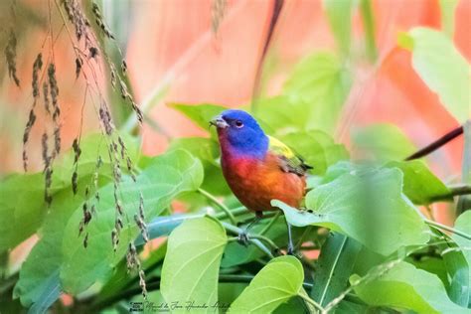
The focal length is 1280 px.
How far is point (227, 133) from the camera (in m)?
0.809
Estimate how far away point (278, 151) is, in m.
0.811
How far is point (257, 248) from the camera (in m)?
0.721
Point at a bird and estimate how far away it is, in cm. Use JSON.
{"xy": [258, 166], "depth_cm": 80.6}
